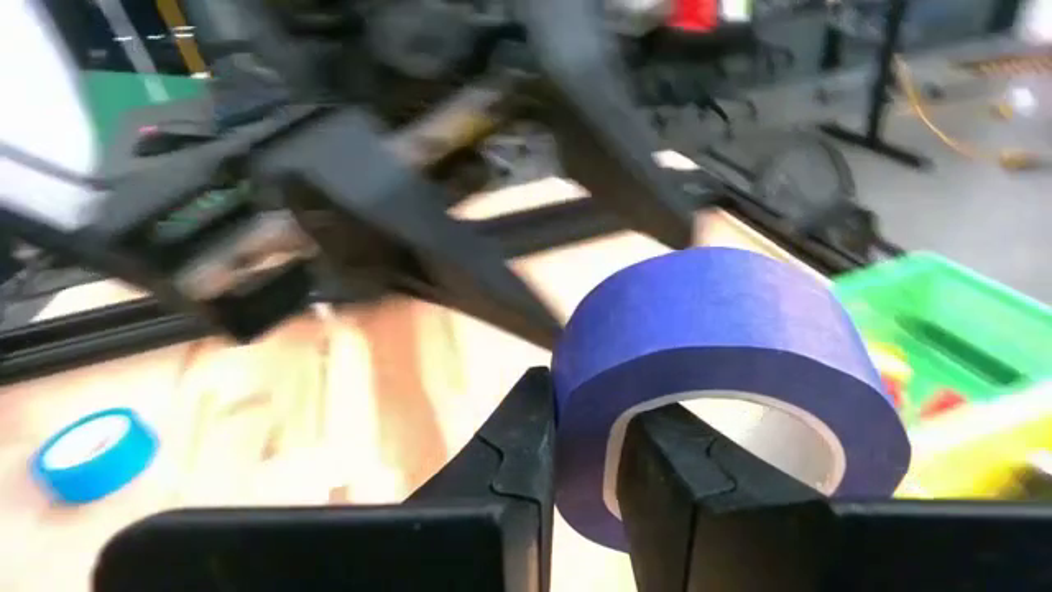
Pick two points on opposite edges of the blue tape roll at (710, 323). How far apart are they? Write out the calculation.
Real span ≈ 4.7 cm
Edge pixels: (557, 419), (866, 356)
Span in pixels = sqrt((866 - 557)^2 + (419 - 356)^2) = 315 px
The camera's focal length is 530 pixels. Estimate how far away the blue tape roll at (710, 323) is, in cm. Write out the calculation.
Distance from the camera = focal length * real span / span in pixels = 530 * 4.7 / 315 = 7.9 cm
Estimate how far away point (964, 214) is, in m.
2.246
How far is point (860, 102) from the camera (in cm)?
352.6
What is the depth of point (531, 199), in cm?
64.9
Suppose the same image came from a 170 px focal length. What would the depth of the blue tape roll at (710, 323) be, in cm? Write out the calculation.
Distance from the camera = focal length * real span / span in pixels = 170 * 4.7 / 315 = 2.5 cm
